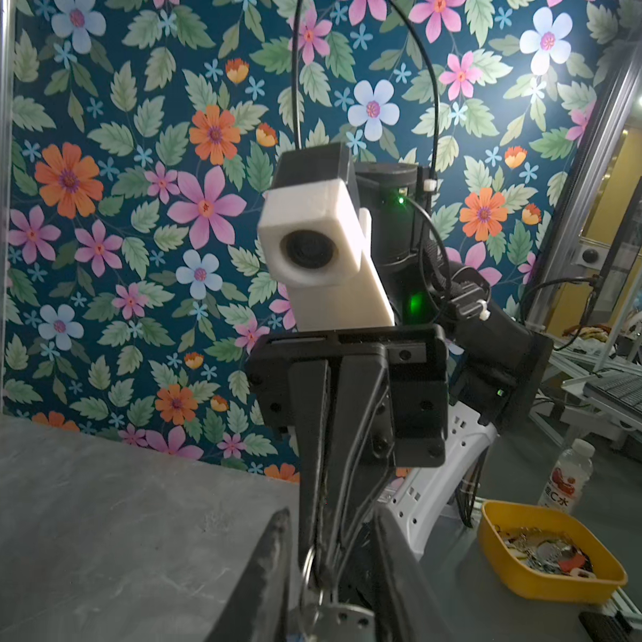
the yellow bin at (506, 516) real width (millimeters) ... 262
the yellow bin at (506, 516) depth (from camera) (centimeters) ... 74.6
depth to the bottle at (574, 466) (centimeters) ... 80.2
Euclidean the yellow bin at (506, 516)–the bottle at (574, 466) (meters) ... 0.203
